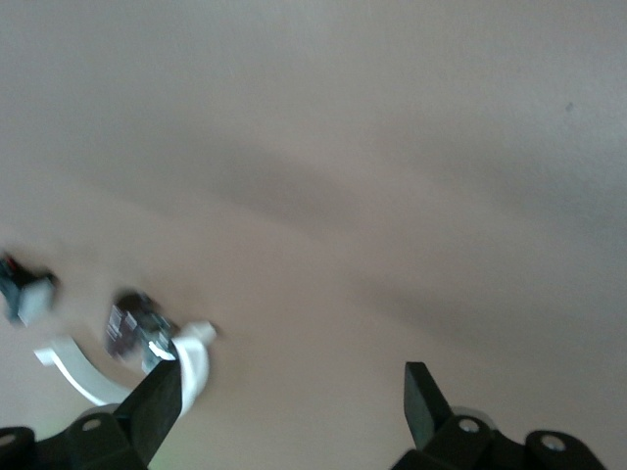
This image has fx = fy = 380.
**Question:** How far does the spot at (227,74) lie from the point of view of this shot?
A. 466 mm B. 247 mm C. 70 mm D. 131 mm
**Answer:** B. 247 mm

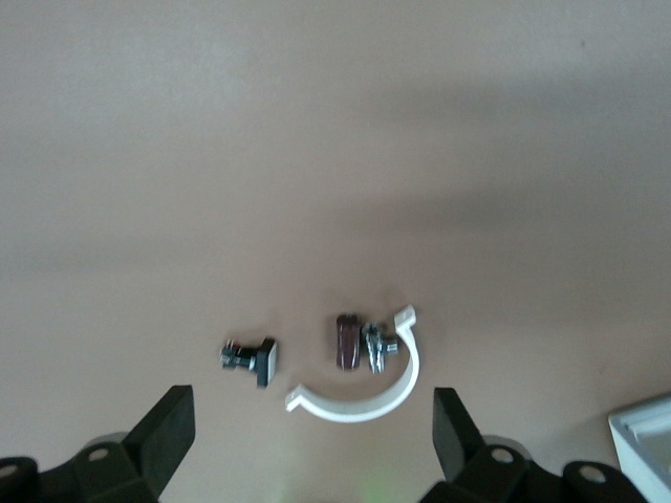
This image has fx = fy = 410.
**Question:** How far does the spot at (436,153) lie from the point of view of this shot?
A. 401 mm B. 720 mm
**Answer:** A. 401 mm

